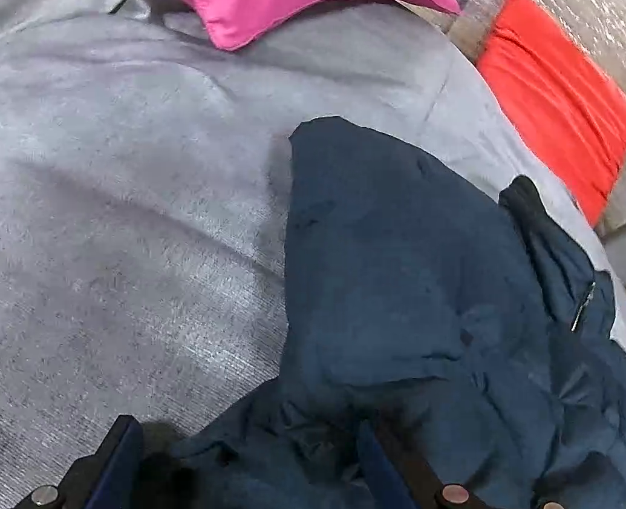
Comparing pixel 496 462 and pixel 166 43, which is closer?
pixel 496 462

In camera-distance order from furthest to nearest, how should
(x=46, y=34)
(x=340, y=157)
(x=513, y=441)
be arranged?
(x=46, y=34) > (x=340, y=157) > (x=513, y=441)

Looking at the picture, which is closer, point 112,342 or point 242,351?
point 112,342

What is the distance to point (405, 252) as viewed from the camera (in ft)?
0.49

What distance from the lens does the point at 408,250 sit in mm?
150

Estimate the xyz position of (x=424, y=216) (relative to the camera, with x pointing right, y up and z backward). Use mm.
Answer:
(54, 19, -174)

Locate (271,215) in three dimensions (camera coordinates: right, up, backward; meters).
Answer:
(-0.020, 0.020, -0.186)

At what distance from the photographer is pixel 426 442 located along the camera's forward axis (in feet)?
0.36

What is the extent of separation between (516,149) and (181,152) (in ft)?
1.47

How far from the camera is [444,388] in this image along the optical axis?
4.85 inches

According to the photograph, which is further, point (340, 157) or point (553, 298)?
point (553, 298)

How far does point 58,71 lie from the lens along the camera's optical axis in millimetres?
184

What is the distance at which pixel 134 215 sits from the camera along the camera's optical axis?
151mm

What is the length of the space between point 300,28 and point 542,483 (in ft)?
1.32

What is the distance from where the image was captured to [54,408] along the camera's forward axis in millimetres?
95

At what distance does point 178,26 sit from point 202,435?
0.33 metres

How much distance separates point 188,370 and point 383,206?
4.23 inches

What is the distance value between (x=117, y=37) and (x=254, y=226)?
0.21 m

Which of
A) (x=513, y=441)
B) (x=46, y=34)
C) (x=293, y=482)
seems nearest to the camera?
(x=293, y=482)

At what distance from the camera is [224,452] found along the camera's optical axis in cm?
10.4

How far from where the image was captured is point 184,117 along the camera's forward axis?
0.649 ft

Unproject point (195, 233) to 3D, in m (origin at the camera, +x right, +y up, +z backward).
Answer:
(-0.051, 0.010, -0.160)

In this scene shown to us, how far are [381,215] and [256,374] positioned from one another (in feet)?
0.28
